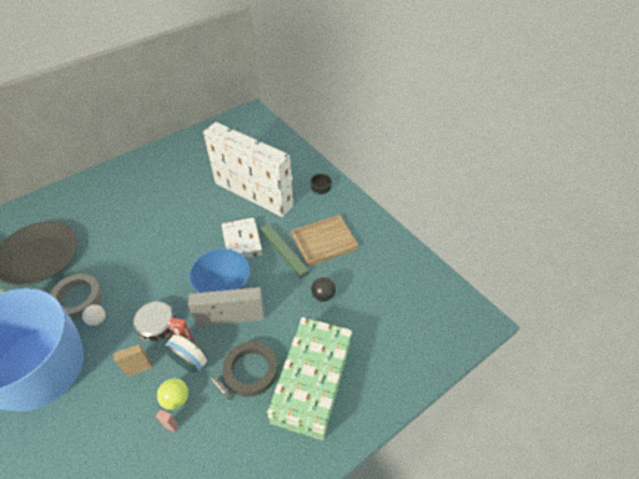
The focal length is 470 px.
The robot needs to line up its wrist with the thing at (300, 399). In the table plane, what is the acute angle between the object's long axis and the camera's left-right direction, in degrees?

Approximately 73 degrees

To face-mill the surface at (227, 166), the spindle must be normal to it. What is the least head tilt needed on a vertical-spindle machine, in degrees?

Approximately 90 degrees

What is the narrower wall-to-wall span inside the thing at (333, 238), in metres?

Approximately 0.10 m

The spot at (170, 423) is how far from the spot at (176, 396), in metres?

Approximately 0.05 m

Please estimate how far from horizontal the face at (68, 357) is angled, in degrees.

Approximately 86 degrees

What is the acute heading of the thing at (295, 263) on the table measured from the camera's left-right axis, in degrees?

Approximately 54 degrees

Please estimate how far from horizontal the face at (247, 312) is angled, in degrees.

Approximately 90 degrees

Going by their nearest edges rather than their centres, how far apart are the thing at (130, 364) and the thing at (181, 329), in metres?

Approximately 0.06 m

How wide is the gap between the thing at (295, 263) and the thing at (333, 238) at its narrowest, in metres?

Approximately 0.01 m

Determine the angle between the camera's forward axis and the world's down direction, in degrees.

Approximately 39 degrees

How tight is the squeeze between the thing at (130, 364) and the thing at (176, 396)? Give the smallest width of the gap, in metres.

Approximately 0.06 m

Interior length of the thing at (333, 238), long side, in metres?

Approximately 0.13 m

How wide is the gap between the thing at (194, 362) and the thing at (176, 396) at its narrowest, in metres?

Approximately 0.03 m

